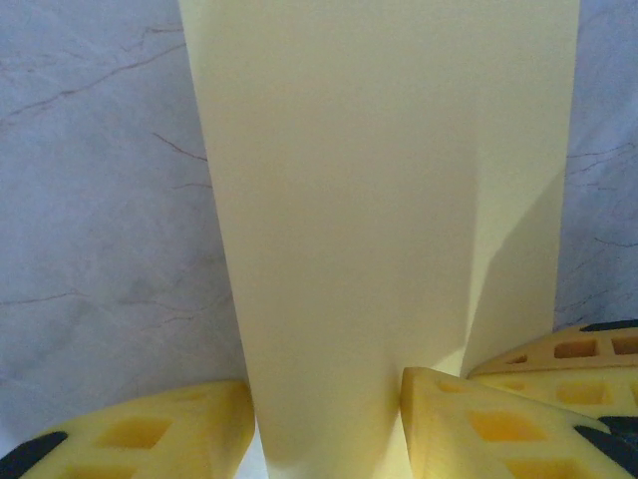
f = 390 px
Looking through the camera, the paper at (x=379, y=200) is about 8 centimeters away.
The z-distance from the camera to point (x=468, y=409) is 7 centimeters.
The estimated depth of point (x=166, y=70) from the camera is 7 centimeters.
